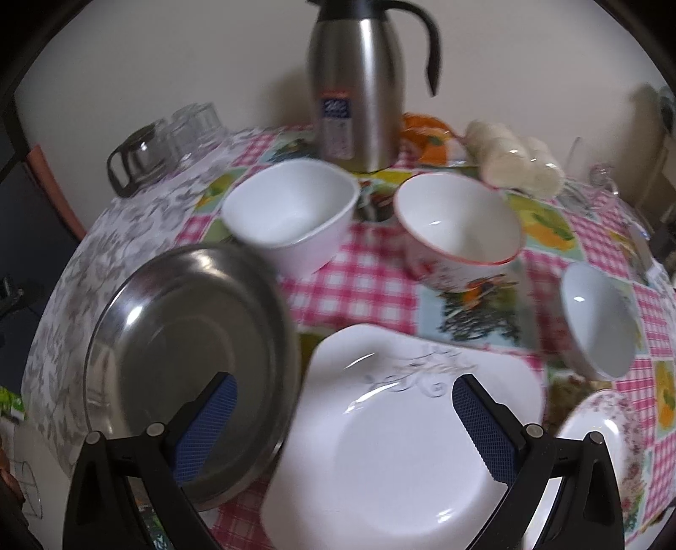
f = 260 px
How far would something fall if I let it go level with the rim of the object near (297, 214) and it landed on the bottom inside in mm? 61 mm
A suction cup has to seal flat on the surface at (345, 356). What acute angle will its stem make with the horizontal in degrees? 65 degrees
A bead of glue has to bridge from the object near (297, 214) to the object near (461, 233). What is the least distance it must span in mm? 30 mm
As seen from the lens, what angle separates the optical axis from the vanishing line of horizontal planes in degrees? 54 degrees
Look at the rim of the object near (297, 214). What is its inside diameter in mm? 106 mm
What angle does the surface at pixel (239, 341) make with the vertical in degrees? 89 degrees
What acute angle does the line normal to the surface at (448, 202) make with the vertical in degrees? 75 degrees
